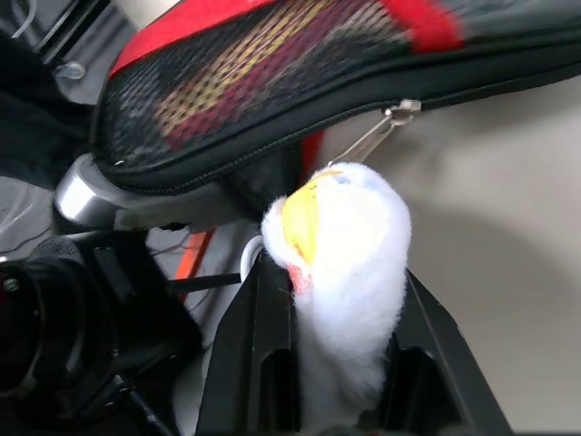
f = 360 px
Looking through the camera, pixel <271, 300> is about 6.9 cm away.
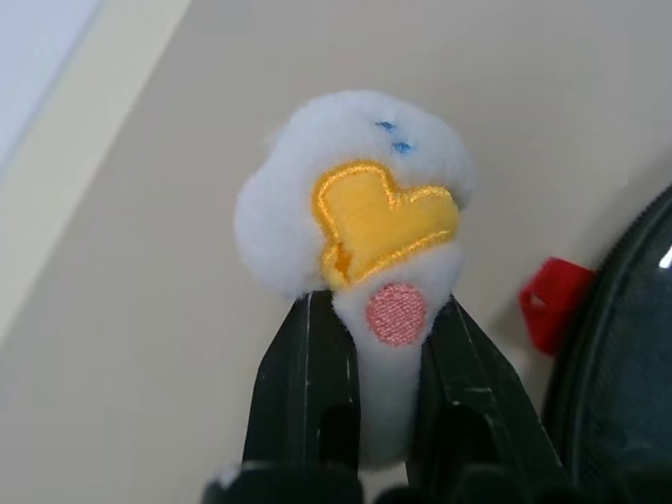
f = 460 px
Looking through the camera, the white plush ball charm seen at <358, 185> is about 7.7 cm away.
